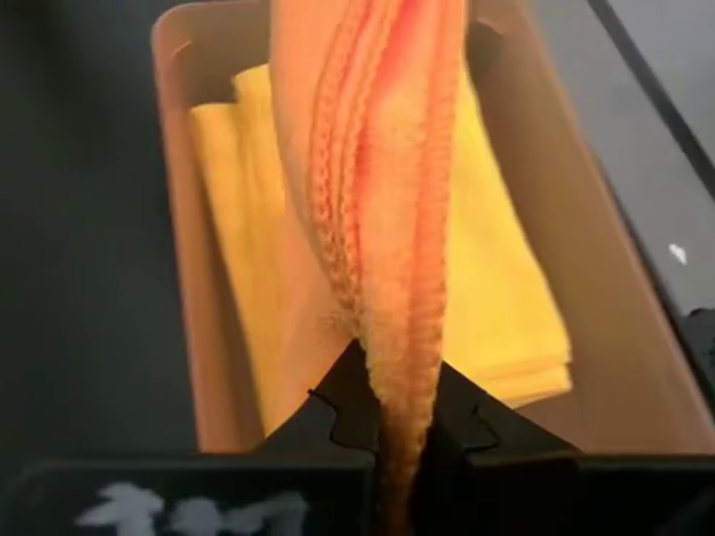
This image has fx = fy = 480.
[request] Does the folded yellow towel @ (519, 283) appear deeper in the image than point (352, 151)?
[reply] Yes.
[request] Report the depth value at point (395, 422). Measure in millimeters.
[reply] 71 mm.
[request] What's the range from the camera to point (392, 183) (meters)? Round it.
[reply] 0.07 m.
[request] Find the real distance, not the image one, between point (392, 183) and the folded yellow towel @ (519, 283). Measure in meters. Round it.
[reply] 0.19 m.
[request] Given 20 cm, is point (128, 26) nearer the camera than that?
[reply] No.
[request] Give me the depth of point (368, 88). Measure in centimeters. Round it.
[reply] 8 cm.
